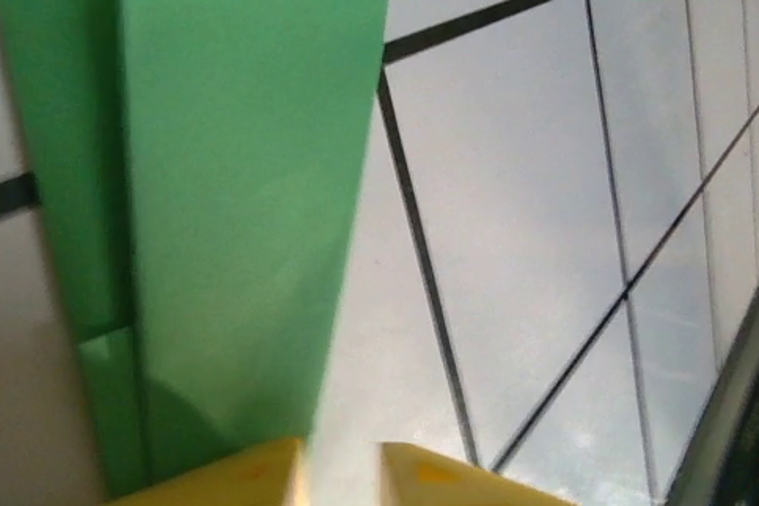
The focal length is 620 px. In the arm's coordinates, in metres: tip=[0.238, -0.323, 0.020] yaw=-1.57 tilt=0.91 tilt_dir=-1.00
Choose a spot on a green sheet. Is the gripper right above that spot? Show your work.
Green sheet: at (225, 178)
Going straight down, the gripper lands at: (290, 455)
Error right in the image ≈ -0.016 m
Error up in the image ≈ 0.044 m
Image right, in the arm's axes = (cos(yaw), sin(yaw)) = (cos(-1.57), sin(-1.57)) = (0.001, -1.000)
Image up, in the arm's axes = (-sin(yaw), cos(yaw)) = (1.000, 0.001)
Move = error right × image right + error up × image up = -0.016 × (0.001, -1.000) + 0.044 × (1.000, 0.001) = (0.044, 0.016) m
New position = tip + move = (0.238, -0.323) + (0.044, 0.016) = (0.282, -0.307) m
Length of the move = √(0.044² + 0.016²) = 0.047 m
Lined up (within 0.02 m)? 0.047 ≥ 0.02, so no
